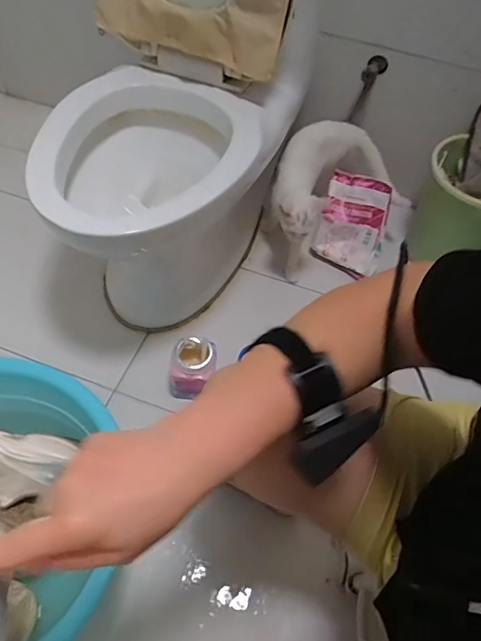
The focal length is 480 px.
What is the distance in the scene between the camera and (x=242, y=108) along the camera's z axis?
0.81 meters

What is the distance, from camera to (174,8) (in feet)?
2.38

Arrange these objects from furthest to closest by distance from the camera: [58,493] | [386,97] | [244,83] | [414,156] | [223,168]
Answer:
[414,156] → [386,97] → [223,168] → [244,83] → [58,493]

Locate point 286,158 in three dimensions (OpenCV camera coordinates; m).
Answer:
(0.093, -0.328, 0.967)

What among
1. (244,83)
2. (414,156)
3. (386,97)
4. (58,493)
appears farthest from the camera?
(414,156)

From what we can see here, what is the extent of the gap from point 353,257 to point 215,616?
0.73 meters

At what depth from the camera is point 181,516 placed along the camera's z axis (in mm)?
313

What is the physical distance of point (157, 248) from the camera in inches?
30.39

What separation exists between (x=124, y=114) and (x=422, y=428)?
0.71 metres

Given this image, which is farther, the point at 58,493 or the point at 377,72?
the point at 377,72

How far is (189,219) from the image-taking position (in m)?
0.74

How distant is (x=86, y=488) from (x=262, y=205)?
810 mm

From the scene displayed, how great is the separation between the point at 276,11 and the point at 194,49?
0.17 metres

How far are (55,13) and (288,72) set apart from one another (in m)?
0.46

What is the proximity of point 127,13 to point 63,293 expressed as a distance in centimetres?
59.5

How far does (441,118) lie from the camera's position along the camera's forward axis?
1.12 metres

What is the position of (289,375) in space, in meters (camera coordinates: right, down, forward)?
(0.034, 0.039, 0.337)

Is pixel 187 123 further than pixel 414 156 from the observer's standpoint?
No

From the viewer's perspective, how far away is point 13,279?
3.671ft

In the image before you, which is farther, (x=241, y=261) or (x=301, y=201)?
(x=241, y=261)

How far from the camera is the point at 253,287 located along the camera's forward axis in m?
1.05

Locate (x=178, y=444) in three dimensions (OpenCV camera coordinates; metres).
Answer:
(-0.042, 0.084, 0.322)

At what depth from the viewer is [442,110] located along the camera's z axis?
43.07 inches
